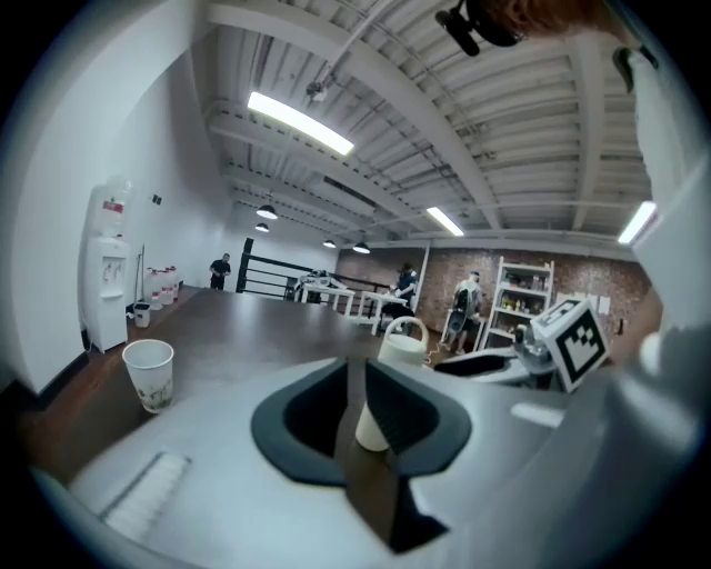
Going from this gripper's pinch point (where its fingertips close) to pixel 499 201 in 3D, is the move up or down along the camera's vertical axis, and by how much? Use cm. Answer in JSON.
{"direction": "up", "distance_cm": 149.7}

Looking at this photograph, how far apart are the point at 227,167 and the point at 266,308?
4.508m

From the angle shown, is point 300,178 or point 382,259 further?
point 382,259

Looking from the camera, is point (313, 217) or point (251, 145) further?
point (313, 217)

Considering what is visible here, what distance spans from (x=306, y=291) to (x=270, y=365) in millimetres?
1902

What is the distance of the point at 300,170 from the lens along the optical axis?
10.421 feet

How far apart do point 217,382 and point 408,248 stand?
17.749 feet

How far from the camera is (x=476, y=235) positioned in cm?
336.0

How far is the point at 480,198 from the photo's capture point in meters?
2.150

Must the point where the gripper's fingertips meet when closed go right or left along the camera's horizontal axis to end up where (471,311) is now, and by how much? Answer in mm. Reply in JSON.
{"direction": "right", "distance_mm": 2180}

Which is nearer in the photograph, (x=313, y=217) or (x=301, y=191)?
(x=301, y=191)

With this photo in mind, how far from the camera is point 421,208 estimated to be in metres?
3.714

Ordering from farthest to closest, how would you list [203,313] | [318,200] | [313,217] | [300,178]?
[313,217]
[318,200]
[300,178]
[203,313]

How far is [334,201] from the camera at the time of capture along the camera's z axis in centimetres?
443.0

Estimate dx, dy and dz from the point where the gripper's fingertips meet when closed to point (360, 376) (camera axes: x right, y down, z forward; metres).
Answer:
(0.000, 0.205, 0.298)

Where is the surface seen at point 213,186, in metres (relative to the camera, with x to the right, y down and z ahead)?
(-3.206, -2.079, 2.770)

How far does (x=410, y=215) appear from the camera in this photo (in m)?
3.878

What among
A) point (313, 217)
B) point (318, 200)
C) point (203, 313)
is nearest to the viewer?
point (203, 313)

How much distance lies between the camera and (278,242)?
18.958 feet

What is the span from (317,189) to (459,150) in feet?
9.140

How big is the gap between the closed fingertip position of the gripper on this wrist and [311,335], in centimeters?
56.1

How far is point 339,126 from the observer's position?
5.981 feet

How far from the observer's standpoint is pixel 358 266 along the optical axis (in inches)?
258.23

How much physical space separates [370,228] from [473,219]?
10.151ft

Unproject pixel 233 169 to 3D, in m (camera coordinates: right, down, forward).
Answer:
(-3.013, -2.677, 3.099)

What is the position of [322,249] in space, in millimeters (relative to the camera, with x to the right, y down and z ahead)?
(-1385, -1182, 6539)

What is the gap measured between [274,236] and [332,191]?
11.363 ft
